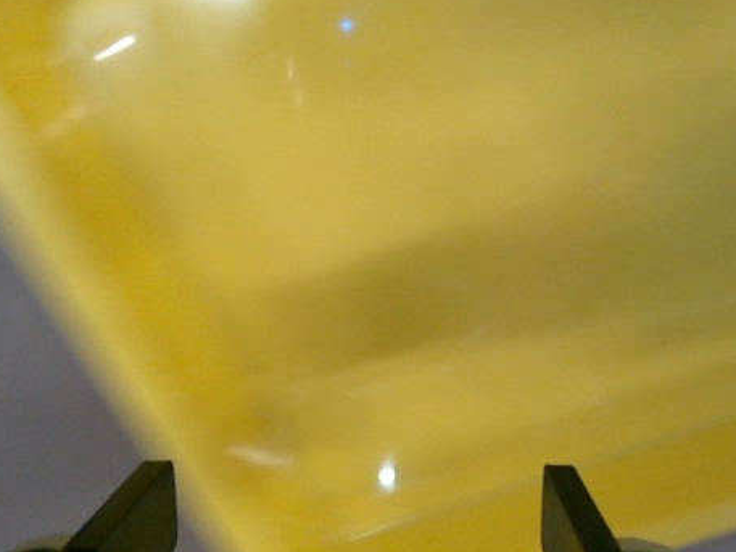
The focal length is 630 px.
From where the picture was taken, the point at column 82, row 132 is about 18 cm away.
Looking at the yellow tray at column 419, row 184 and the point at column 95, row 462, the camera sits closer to the yellow tray at column 419, row 184.
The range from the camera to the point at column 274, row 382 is 23 cm.
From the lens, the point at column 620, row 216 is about 20 cm away.
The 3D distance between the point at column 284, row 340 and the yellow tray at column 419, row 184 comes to 7 cm.
